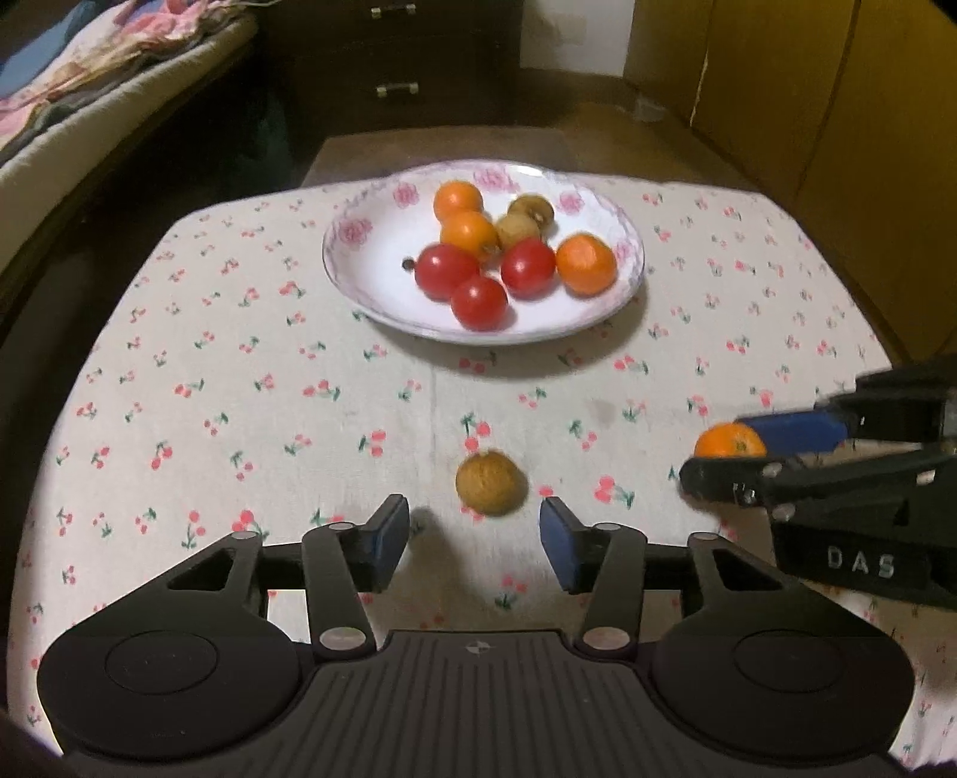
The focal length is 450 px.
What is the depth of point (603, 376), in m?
0.224
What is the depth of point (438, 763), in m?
0.038
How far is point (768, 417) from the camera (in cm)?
16.5
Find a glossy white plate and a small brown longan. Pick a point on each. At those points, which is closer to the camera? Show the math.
Glossy white plate: at (370, 264), depth ≈ 25.3 cm
Small brown longan: at (491, 483), depth ≈ 16.9 cm
Compare the depths: 16.9 < 25.3
Answer: small brown longan
